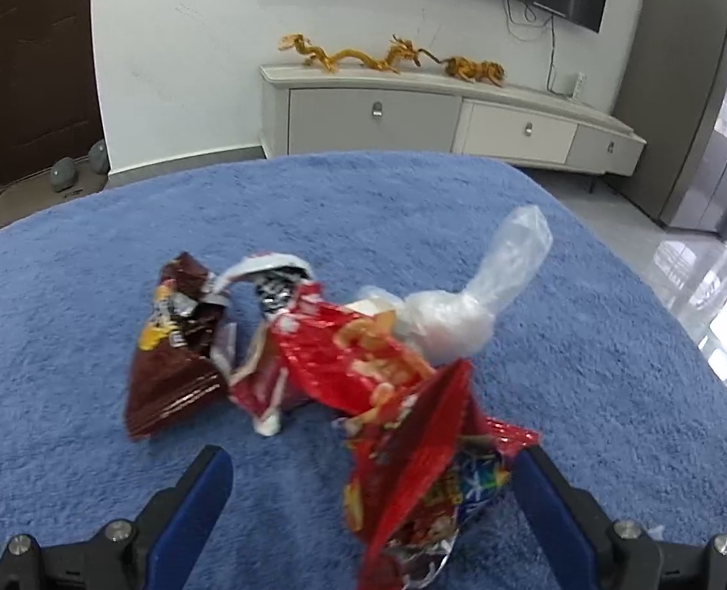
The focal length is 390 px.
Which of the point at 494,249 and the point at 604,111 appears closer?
the point at 494,249

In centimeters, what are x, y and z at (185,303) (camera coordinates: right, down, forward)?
(-7.7, 0.2, 15.7)

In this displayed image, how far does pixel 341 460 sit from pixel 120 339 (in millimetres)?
132

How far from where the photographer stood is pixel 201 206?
27.5 centimetres

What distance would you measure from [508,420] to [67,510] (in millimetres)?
198

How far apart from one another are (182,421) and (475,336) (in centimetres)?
12.9

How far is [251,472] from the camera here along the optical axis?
0.440 ft

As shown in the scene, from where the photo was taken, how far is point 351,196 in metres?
0.30

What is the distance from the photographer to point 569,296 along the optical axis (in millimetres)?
235

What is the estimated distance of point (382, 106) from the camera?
1.13m

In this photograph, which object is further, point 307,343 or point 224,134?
point 224,134

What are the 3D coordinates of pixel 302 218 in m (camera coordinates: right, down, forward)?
(-0.042, -0.054, 0.269)

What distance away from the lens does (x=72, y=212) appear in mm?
269

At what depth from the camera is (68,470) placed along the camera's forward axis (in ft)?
0.39

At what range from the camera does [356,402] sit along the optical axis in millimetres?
129

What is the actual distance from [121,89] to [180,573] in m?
1.49

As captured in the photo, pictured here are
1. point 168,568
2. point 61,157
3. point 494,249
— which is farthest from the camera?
point 61,157
